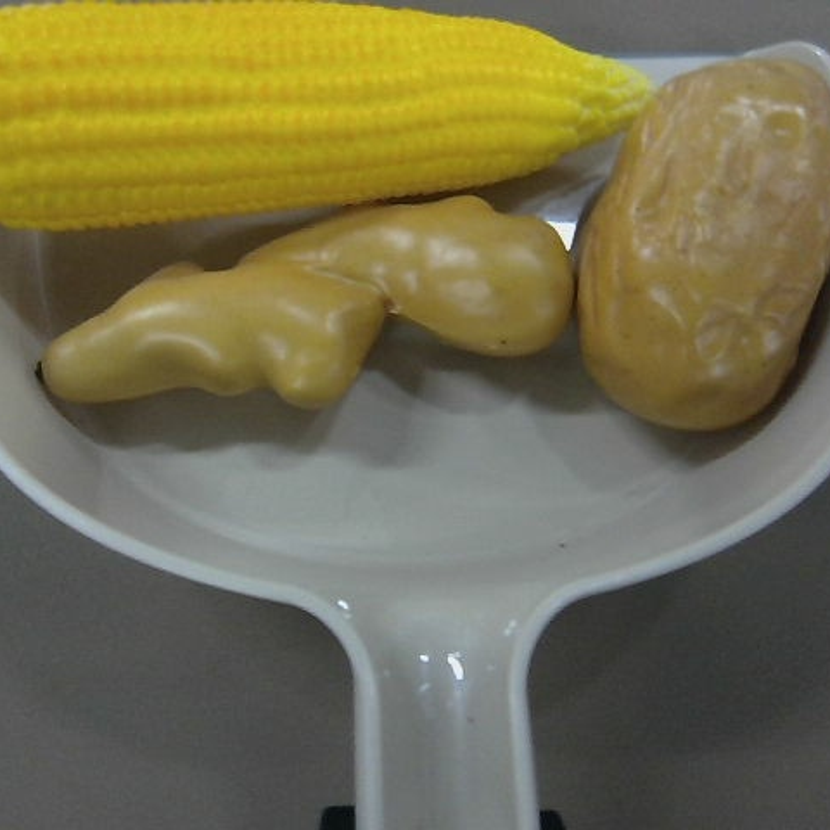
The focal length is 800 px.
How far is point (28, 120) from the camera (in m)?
0.17
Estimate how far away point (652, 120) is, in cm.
18.5
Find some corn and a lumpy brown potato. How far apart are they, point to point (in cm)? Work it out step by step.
Corn: at (75, 113), depth ~ 17.4 cm
Lumpy brown potato: at (716, 225), depth ~ 17.4 cm
Offset across the image ~ 14.1 cm
Depth offset = 17.4 - 17.4 = 0.0 cm
Total distance = sqrt(offset across the image**2 + depth offset**2) = sqrt(14.1**2 + 0.0**2) = 14.1 cm
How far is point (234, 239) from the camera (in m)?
0.21
